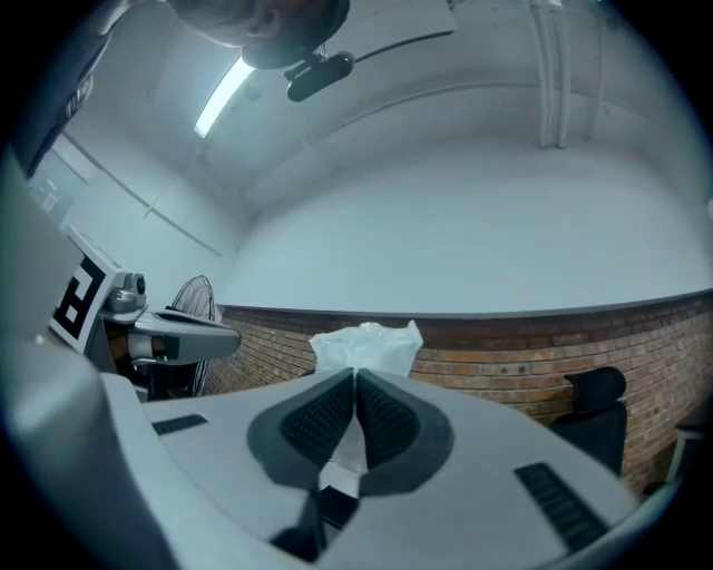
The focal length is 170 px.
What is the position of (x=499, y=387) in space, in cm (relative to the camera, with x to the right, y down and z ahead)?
(61.4, 44.3, 53.0)

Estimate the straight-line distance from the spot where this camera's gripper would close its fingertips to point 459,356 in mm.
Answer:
790

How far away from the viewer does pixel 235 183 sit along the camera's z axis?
82.98 inches

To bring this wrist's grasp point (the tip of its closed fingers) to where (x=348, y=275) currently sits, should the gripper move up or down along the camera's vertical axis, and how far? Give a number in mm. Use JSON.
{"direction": "up", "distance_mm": 119}

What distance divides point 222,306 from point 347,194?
223.8 cm

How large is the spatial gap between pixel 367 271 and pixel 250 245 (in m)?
2.085

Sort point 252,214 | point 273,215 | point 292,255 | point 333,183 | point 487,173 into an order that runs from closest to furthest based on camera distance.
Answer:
point 487,173, point 292,255, point 333,183, point 273,215, point 252,214

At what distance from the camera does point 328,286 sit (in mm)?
1063

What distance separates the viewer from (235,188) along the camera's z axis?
2209 millimetres

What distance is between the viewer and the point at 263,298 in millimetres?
1381

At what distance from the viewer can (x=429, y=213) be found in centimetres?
94.8

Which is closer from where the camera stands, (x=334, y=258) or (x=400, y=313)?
(x=400, y=313)

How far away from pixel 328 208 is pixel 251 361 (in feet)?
5.310

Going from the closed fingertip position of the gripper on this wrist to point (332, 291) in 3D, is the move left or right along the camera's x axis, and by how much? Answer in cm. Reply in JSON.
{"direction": "left", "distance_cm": 15.2}

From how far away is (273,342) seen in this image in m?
1.284

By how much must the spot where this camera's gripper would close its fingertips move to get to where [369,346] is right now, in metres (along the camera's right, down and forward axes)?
(0.015, -0.008, 0.015)

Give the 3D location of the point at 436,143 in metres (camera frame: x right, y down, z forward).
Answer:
(0.772, -1.421, 1.269)

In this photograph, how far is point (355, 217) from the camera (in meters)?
1.250

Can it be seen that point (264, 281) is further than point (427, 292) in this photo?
Yes

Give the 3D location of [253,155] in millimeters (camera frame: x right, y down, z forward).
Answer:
(-1428, -1791, 1717)

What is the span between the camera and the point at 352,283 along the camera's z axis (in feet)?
3.222

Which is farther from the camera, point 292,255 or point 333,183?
point 333,183

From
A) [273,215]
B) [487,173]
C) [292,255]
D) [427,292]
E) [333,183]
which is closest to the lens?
[427,292]

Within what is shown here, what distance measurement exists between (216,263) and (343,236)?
7.425 feet

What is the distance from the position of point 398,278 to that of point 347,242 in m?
0.507

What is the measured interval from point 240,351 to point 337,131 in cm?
256.3

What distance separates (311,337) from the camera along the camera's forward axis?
43.96 inches
